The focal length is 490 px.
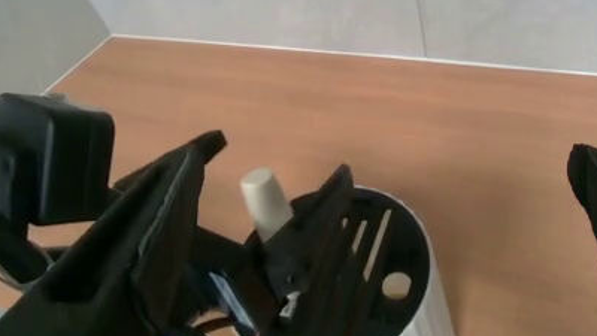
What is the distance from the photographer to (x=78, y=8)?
1126 mm

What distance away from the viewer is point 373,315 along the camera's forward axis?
12.27 inches

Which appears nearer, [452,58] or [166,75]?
[452,58]

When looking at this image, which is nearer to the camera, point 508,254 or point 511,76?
point 508,254

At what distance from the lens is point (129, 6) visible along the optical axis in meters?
1.100

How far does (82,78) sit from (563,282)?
3.411 feet

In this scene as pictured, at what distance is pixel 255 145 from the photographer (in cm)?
79.6

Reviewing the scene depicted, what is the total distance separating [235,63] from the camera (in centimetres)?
99.4

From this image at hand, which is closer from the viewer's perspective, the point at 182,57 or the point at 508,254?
the point at 508,254

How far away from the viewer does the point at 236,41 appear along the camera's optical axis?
39.69 inches

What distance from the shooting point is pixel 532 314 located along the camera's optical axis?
1.522 feet

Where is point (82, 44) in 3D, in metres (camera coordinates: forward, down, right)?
(1.149, -0.280, -0.481)

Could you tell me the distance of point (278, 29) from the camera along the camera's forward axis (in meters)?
0.915

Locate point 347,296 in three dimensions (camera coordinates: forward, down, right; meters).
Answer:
(0.326, 0.086, 0.033)

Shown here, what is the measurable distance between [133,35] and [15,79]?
0.867 feet

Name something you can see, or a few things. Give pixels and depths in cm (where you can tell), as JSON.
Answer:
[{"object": "holder", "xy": [370, 335], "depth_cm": 30.3}, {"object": "handle", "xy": [264, 200]}]

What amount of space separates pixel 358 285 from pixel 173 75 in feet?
2.680

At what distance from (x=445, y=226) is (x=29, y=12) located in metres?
0.952
